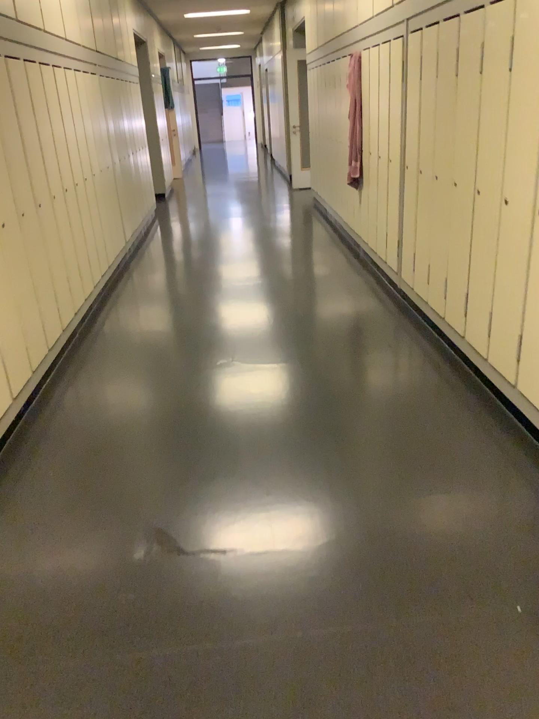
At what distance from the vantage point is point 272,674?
5.39ft

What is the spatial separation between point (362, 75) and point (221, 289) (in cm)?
212

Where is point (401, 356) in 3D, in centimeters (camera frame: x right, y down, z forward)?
(78, 3, 349)

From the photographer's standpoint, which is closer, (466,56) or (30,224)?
(466,56)

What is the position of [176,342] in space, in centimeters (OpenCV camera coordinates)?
(-60, -6, 394)

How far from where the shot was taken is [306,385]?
3246 mm

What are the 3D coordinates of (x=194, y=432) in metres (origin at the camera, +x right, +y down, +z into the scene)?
(-0.36, 0.39, 2.87)

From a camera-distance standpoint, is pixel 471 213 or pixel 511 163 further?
pixel 471 213

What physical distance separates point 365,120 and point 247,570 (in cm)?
407

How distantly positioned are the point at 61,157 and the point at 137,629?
10.7 ft

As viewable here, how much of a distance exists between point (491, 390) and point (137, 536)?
6.15ft

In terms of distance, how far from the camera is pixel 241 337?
3941mm

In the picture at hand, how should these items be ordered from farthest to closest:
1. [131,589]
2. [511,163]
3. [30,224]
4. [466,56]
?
[30,224], [466,56], [511,163], [131,589]

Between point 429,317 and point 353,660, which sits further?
point 429,317

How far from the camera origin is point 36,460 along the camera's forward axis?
2732 mm

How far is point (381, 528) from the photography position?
2.16 meters

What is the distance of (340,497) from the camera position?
2.34m

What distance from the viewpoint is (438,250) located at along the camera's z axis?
139 inches

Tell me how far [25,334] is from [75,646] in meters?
1.81

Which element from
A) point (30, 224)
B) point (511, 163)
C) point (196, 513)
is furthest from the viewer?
point (30, 224)

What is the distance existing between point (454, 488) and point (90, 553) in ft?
4.58

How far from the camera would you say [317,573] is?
1.97 metres

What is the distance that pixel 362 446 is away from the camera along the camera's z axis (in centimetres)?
266
